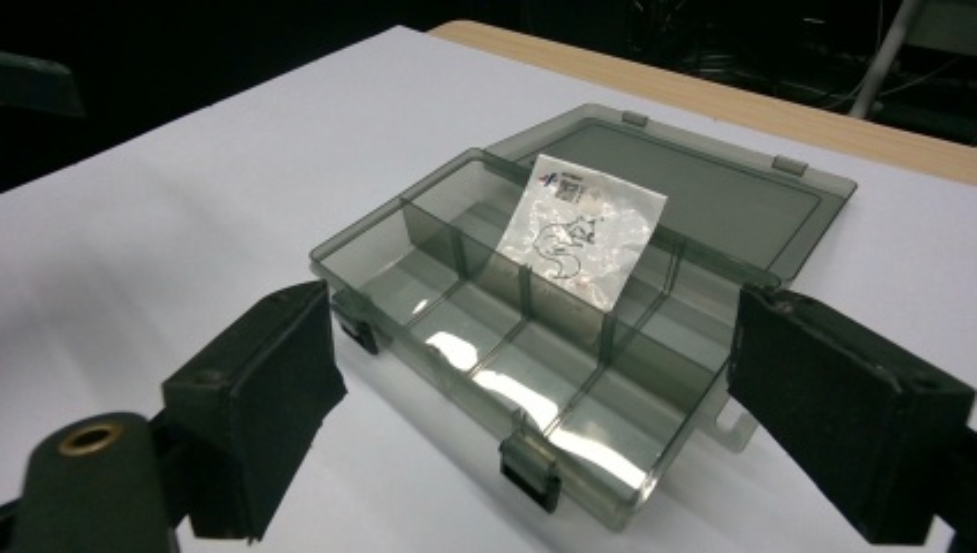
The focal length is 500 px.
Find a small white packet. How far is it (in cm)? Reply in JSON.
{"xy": [584, 217], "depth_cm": 27.2}
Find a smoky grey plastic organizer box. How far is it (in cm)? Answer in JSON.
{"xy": [591, 385], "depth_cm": 24.0}
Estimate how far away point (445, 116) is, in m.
0.438
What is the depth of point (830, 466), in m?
0.073
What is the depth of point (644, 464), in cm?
21.2
